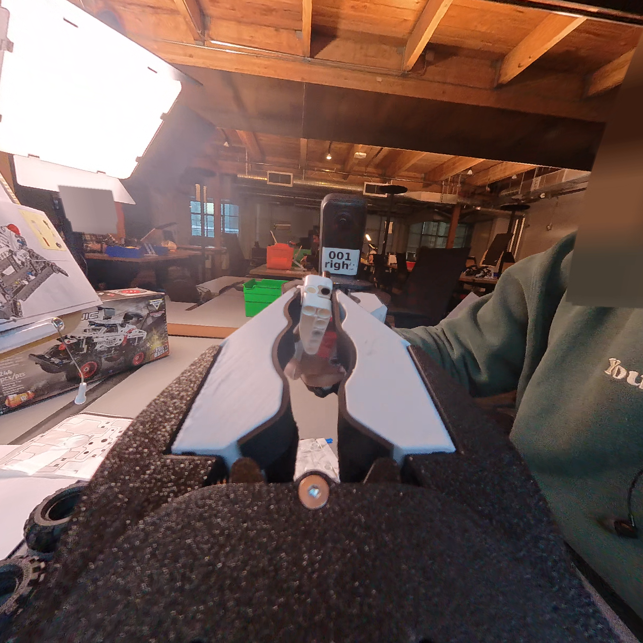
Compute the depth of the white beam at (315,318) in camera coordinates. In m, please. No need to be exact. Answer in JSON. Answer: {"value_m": 0.14}
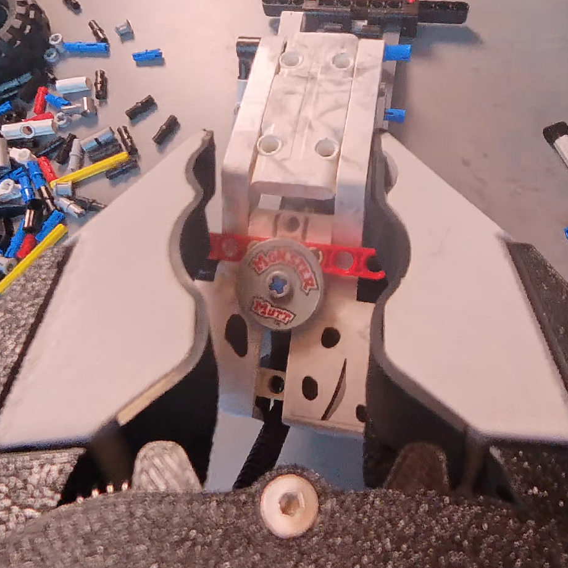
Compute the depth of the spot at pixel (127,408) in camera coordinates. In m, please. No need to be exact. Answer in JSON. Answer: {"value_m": 0.07}
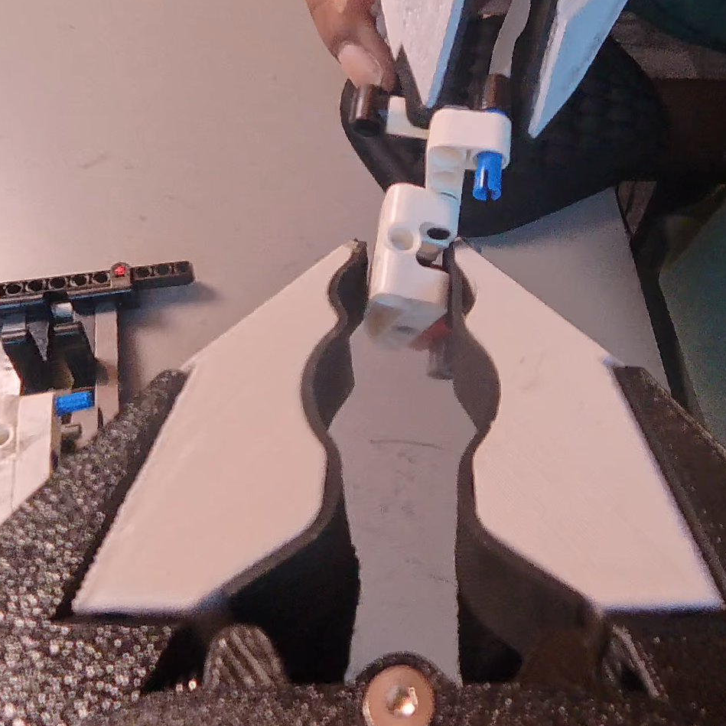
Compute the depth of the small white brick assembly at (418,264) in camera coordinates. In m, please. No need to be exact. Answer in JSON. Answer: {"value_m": 0.12}
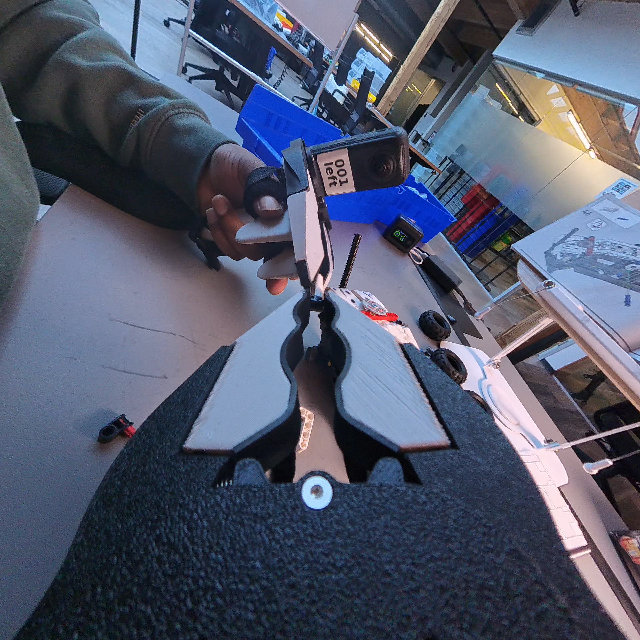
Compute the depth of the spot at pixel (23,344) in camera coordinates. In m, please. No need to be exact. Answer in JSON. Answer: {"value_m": 0.15}
